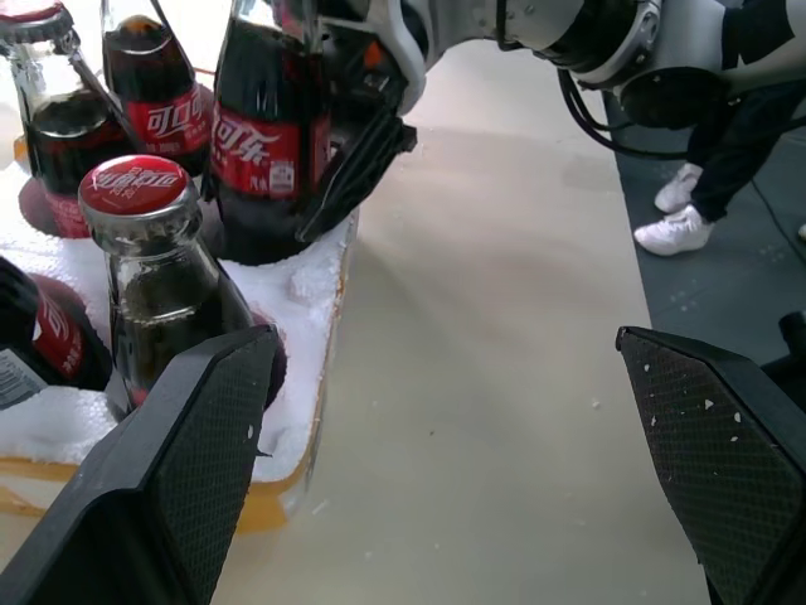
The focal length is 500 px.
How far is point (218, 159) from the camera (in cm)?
20.6
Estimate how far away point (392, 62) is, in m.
0.22
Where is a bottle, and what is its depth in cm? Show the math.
Pixel: (73, 131)
Edge pixels: (24, 128), (102, 93)
Span in pixels = √((102 − 24)² + (128 − 93)²) = 85 px
Physical span ≈ 3.3 cm
Distance = focal length × physical span / span in pixels = 500 × 3.3 / 85 = 19.4 cm
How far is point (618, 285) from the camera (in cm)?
36.6
